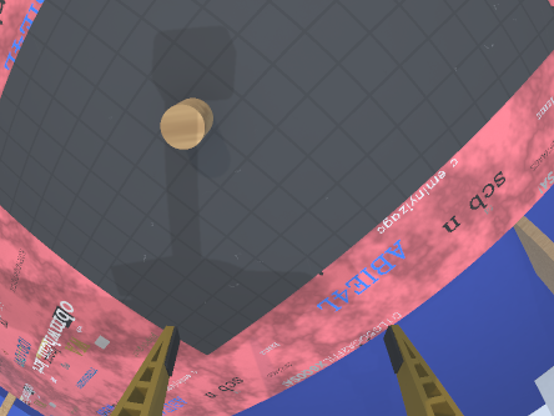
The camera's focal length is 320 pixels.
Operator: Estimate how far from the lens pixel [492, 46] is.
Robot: 5.3 inches
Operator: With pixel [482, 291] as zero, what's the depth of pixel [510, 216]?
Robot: -48.0 inches
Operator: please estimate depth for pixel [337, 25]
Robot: 5.4 inches
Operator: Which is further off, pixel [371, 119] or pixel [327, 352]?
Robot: Pixel [327, 352]
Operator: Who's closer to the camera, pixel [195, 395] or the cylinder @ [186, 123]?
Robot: The cylinder @ [186, 123]
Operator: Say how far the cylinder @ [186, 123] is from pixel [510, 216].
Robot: 8.6 inches
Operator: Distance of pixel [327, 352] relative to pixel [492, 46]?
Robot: 9.8 inches
